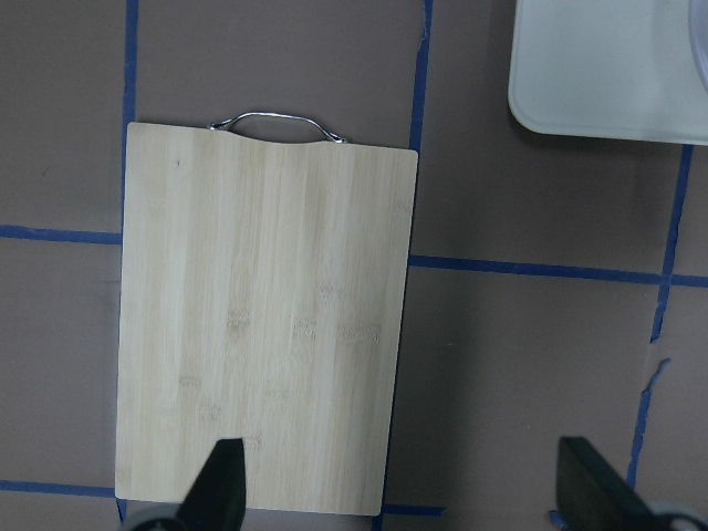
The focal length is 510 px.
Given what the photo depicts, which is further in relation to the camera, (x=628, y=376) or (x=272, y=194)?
(x=628, y=376)

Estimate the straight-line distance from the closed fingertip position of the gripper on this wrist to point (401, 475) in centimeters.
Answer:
34.8

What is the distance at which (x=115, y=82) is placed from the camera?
1.390ft

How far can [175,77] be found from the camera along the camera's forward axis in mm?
425

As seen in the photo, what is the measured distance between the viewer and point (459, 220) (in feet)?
1.473

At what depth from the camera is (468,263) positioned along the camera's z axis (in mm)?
454

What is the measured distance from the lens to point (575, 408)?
474mm

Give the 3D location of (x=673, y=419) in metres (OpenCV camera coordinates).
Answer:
(0.296, 0.143, 0.478)

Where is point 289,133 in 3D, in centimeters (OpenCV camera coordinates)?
(-5.7, -11.3, 43.3)

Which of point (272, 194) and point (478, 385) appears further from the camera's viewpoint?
point (478, 385)

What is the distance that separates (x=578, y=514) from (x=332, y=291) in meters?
0.325

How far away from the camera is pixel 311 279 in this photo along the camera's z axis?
0.442 metres

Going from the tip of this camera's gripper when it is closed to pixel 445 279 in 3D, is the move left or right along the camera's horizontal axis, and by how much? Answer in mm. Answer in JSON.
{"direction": "right", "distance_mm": 66}

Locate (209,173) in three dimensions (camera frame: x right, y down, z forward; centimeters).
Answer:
(-12.3, -7.9, 42.9)

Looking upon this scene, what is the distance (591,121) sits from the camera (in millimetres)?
437

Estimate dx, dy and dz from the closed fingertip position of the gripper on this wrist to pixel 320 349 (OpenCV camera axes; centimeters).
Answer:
(-4.5, 1.4, 29.0)

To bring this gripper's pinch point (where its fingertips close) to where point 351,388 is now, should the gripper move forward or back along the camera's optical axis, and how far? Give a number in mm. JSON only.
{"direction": "forward", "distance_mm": 296}

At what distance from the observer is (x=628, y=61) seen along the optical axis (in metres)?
0.432

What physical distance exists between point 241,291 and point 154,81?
0.619 feet

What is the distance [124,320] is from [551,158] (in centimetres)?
39.4

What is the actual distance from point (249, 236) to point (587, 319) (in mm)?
310

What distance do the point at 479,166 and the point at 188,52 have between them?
0.857ft

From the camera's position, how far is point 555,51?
42.8 cm

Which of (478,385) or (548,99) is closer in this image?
(548,99)

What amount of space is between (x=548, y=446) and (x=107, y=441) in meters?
0.405
